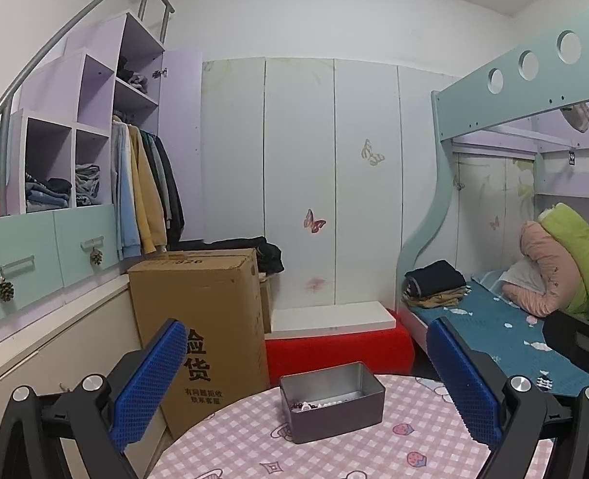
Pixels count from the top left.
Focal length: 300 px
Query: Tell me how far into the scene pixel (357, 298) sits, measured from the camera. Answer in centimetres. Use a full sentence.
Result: The depth of pixel (357, 298) is 177 cm.
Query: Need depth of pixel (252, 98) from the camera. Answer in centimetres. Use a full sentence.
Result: Relative to the camera, pixel (252, 98) sits at a depth of 157 cm.
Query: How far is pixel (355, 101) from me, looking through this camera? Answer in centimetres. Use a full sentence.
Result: From the lens, pixel (355, 101) is about 159 cm away.
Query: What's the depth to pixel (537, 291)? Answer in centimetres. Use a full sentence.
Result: The range from the camera to pixel (537, 291) is 116 cm.
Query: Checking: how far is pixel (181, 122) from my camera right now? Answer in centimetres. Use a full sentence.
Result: Pixel (181, 122) appears at a camera distance of 150 cm.
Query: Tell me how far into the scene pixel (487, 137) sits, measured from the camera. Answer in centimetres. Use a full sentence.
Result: Pixel (487, 137) sits 158 cm from the camera.
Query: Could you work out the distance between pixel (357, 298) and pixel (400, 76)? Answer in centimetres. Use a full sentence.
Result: The distance of pixel (357, 298) from pixel (400, 76) is about 140 cm.
